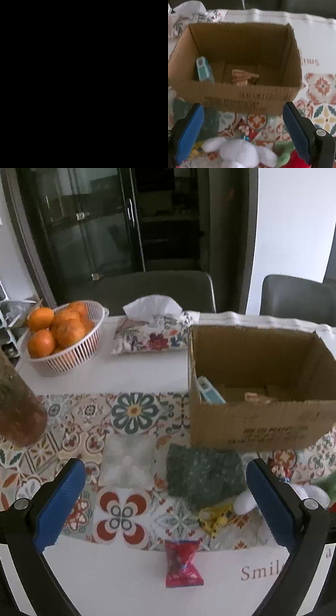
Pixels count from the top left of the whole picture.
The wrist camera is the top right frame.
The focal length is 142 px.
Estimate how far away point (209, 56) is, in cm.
38.4
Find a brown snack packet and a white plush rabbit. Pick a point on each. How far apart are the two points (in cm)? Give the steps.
Brown snack packet: at (244, 75), depth ≈ 34.7 cm
White plush rabbit: at (241, 154), depth ≈ 22.6 cm
Difference in the image plane ≈ 13.9 cm
Depth difference = 34.7 − 22.6 = 12.1 cm
Total distance = √(difference in the image plane² + depth difference²) = √(13.9² + 12.1²) = 18.4 cm
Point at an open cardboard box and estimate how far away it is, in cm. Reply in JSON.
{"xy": [241, 97], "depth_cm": 23.5}
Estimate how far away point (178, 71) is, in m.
0.269
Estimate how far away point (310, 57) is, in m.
0.409
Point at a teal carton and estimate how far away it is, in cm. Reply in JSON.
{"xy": [204, 70], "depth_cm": 32.5}
